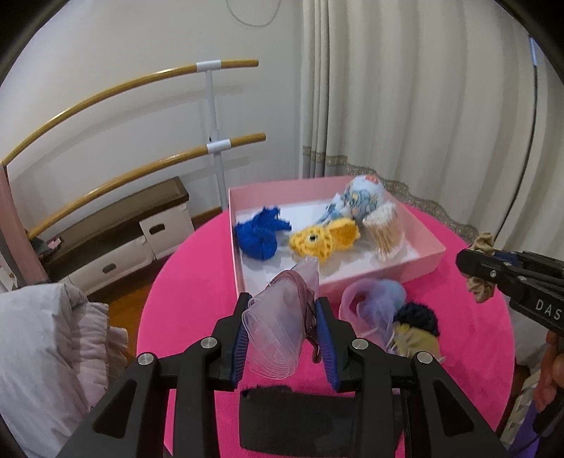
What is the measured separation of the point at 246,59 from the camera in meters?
0.887

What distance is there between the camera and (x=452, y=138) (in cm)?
68.9

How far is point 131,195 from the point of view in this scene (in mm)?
1194

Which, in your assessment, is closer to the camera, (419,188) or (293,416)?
(293,416)

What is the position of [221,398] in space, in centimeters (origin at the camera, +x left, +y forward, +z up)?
(5.1, 15.8, -14.0)

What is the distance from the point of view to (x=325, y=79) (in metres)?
1.122

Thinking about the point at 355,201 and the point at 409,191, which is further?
the point at 409,191

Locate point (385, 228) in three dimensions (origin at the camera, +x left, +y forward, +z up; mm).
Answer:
(-136, 259, 17)

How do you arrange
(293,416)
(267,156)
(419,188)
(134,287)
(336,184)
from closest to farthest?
(293,416)
(336,184)
(419,188)
(134,287)
(267,156)

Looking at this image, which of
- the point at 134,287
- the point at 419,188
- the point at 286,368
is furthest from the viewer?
the point at 134,287

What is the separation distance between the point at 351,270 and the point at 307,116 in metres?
1.572

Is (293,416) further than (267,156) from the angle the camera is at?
No

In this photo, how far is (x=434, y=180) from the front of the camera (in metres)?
0.862

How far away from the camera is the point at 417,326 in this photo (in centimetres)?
18.0

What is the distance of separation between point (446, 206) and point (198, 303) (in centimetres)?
116.8

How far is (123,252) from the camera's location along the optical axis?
1023 millimetres

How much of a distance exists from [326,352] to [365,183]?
277 millimetres

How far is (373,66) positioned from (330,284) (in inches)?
50.55

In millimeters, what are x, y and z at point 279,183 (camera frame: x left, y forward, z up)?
(-2, 376, 102)

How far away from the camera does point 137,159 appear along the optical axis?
111.2cm

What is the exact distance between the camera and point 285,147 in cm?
172.6

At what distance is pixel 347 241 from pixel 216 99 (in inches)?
54.85

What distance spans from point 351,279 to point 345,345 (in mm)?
161
